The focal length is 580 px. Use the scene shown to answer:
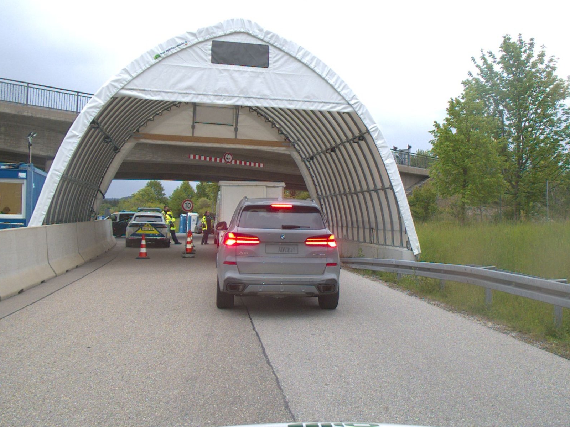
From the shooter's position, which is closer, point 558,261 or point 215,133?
point 558,261

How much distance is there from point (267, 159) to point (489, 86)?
1621cm

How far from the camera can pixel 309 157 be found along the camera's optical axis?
25.5 m

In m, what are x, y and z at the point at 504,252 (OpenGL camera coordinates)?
(5.08, -0.86, -13.19)

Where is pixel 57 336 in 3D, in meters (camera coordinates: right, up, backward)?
(-2.78, -1.44, -7.15)

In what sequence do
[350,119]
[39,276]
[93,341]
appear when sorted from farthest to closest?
1. [350,119]
2. [39,276]
3. [93,341]

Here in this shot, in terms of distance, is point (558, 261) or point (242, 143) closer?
point (558, 261)

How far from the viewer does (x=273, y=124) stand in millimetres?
26333

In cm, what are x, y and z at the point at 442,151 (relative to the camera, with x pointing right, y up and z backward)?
(719, 271, -2610)

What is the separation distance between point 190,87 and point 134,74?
4.97 ft

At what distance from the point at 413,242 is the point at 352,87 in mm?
4721

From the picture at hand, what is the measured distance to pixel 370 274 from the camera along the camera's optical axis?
49.9 ft

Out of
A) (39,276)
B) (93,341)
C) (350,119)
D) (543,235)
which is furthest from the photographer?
(350,119)

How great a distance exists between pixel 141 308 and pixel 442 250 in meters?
9.55

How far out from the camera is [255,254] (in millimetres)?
8537

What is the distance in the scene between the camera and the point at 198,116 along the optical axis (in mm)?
25731

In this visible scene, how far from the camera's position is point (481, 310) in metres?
9.69

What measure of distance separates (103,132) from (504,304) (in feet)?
46.4

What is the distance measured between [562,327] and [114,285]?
8.51 meters

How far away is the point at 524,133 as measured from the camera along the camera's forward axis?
108 ft

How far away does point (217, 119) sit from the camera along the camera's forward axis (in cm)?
2590

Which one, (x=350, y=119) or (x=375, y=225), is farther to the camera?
(x=375, y=225)

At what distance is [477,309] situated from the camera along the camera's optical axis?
9638 mm
